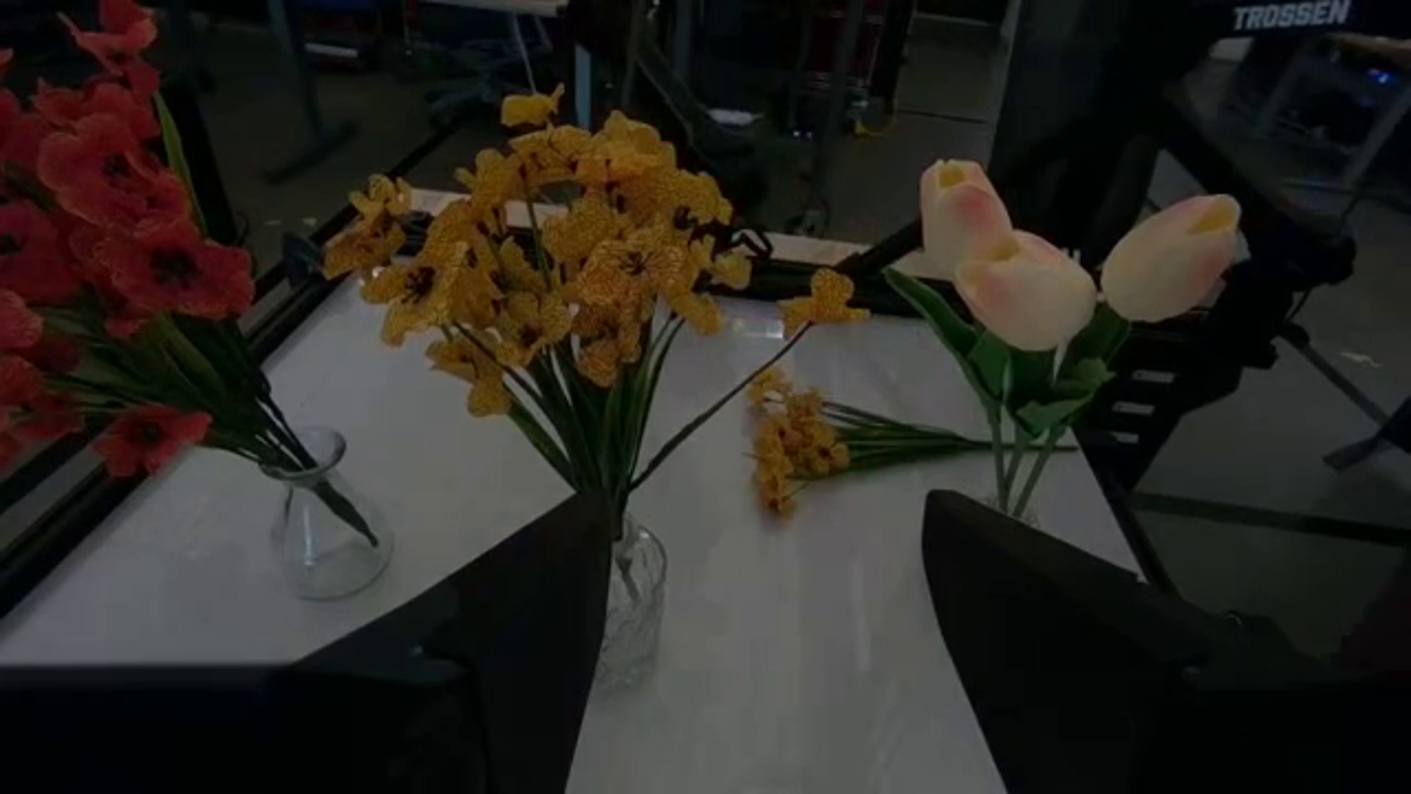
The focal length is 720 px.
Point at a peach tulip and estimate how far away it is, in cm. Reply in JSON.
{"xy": [1169, 261], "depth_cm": 22.1}
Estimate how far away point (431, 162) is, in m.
3.15
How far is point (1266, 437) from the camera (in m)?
2.18
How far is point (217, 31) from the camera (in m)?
4.14
